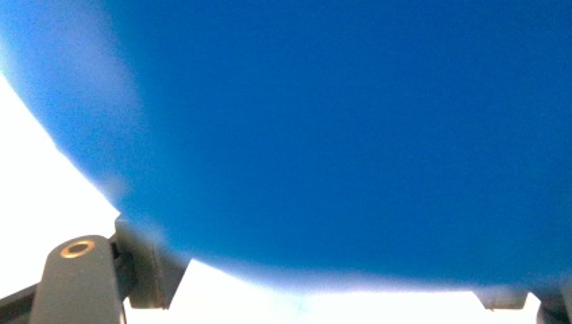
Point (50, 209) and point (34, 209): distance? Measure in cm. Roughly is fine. 1 cm
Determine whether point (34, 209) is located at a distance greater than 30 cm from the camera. no
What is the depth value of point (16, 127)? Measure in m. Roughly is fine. 0.21 m
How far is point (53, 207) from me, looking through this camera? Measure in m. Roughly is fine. 0.17 m
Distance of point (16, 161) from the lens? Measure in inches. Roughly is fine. 8 in
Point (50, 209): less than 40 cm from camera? yes
